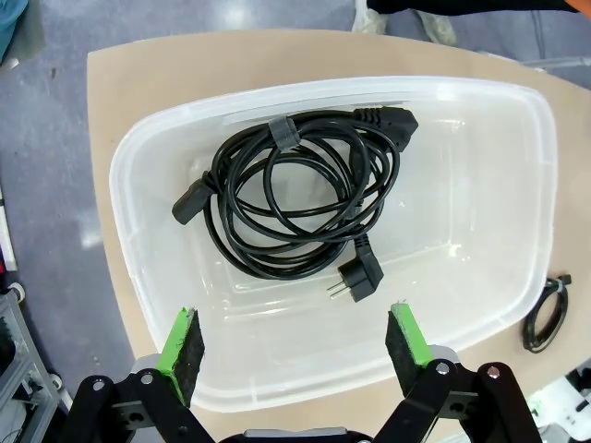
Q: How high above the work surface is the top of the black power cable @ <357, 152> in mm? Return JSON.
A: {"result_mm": 75}
